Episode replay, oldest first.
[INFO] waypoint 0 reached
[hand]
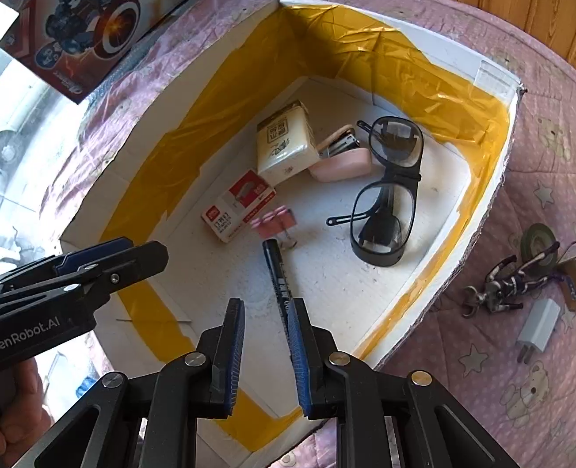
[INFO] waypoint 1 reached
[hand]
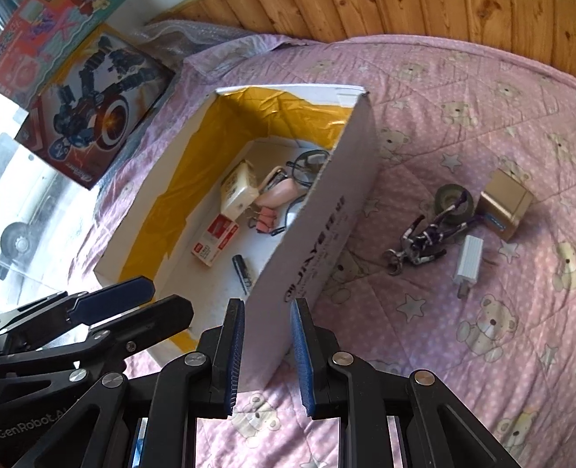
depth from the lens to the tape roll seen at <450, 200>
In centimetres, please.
Relative to the camera, the tape roll seen at <450, 200> sits at a depth of 26 cm.
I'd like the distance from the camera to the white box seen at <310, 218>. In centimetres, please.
In camera coordinates, the white box seen at <310, 218> has a depth of 20 cm.
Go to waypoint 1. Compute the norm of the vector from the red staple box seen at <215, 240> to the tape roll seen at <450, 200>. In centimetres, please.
The distance separating the red staple box seen at <215, 240> and the tape roll seen at <450, 200> is roughly 29 cm.
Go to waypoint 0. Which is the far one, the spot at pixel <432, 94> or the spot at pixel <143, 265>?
Between the spot at pixel <432, 94> and the spot at pixel <143, 265>, the greater distance from the camera belongs to the spot at pixel <432, 94>.
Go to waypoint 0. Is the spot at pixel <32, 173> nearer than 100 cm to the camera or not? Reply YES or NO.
YES
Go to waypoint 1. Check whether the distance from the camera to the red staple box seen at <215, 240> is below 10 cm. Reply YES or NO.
NO
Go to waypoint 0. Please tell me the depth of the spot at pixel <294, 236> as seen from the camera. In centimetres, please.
The spot at pixel <294, 236> is at a depth of 25 cm.
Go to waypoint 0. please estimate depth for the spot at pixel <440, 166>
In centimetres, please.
Measured from the camera, the spot at pixel <440, 166> is 23 cm away.
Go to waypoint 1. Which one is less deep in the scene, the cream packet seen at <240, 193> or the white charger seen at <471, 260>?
Depth-wise, of the cream packet seen at <240, 193> and the white charger seen at <471, 260>, the nearer is the white charger.
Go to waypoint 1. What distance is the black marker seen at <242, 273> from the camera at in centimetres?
Looking through the camera, the black marker seen at <242, 273> is about 32 cm away.
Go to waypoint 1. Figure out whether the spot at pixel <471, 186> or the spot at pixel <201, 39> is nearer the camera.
In the comparison between the spot at pixel <201, 39> and the spot at pixel <471, 186>, the closer to the camera is the spot at pixel <471, 186>.
